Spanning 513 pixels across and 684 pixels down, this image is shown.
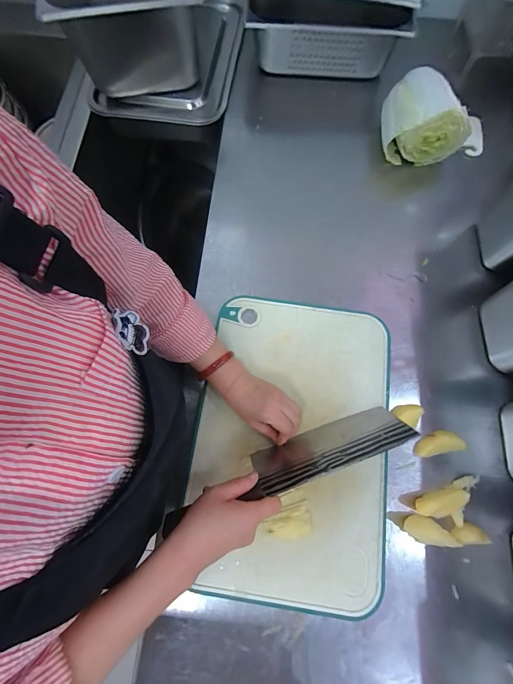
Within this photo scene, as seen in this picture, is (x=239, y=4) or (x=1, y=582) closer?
(x=1, y=582)

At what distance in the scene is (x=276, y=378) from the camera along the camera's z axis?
17.13 inches

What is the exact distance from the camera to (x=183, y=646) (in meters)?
0.357

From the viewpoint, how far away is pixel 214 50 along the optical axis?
0.576 meters

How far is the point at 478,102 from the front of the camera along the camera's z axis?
0.694m

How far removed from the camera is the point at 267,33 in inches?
20.77

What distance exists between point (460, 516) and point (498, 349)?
247 millimetres

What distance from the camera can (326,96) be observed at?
0.642 metres

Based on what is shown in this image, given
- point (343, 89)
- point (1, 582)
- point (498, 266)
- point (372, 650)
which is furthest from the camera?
point (343, 89)

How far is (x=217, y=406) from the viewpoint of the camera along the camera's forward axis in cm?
42.8

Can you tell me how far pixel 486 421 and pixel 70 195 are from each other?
1.862ft

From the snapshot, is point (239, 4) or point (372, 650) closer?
point (372, 650)

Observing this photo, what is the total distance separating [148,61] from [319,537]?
2.610ft

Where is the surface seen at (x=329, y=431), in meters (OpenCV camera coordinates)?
(0.099, 0.123, 0.397)

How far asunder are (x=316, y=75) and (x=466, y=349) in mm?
633

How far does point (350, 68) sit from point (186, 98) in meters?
0.341

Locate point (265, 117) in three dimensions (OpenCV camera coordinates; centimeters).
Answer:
(2.1, -52.0, 67.2)

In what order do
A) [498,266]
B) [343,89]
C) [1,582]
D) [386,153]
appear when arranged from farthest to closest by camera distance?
[343,89]
[386,153]
[498,266]
[1,582]

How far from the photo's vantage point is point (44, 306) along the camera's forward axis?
0.543ft

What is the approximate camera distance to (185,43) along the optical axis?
1.607 ft

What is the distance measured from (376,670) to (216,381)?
1.300ft

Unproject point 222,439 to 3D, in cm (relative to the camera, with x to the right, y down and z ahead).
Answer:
(-4.9, 14.0, 41.7)

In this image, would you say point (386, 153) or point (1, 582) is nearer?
point (1, 582)
